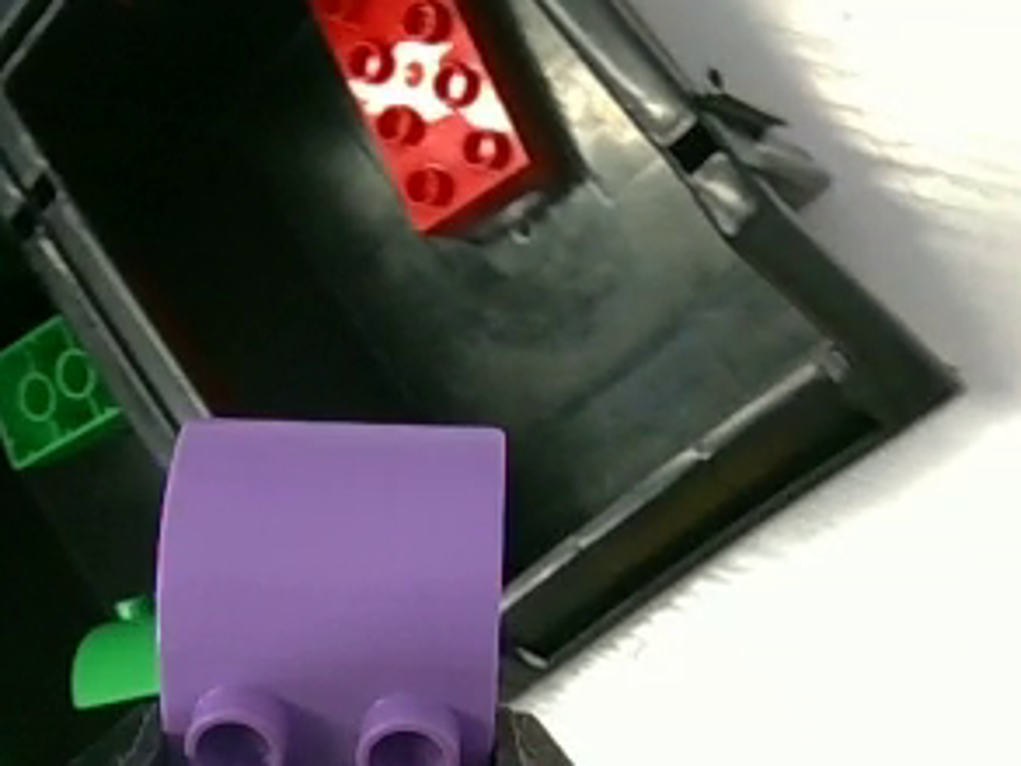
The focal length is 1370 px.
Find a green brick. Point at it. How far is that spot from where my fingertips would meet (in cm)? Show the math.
Where the fingertips would meet: at (334, 740), depth ≈ 14.9 cm
Green brick: at (50, 402), depth ≈ 37.6 cm
Forward = object depth − fingertip depth = 37.6 − 14.9 = 22.7 cm
Right of the fingertips ≈ -8.6 cm
Down from the fingertips ≈ -6.5 cm
Total distance = √(forward² + right² + down²) = √(22.7² + (-8.6)² + (-6.5)²) = 25.1 cm
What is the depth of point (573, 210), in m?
0.31
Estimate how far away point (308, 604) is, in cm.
13.0
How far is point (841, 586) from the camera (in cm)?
29.9
